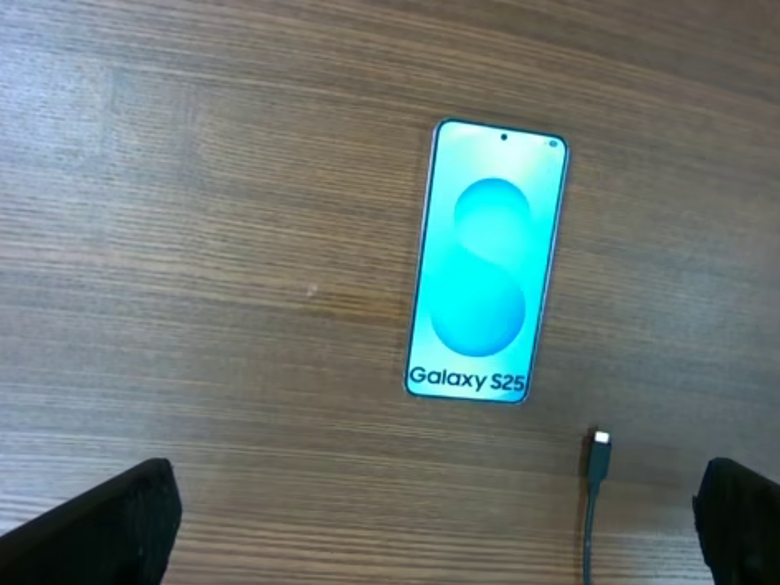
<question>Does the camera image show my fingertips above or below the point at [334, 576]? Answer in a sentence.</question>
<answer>In the camera image, the fingertips are above the point at [334, 576].</answer>
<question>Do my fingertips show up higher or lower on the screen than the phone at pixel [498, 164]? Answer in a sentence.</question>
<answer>The fingertips are lower in the picture.</answer>
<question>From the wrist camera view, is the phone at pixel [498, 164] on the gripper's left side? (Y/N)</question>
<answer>N.</answer>
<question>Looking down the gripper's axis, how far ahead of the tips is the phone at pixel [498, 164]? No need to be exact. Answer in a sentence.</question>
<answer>Along the gripper's pointing direction, the phone at pixel [498, 164] lies ahead of the fingertips by 20cm.</answer>
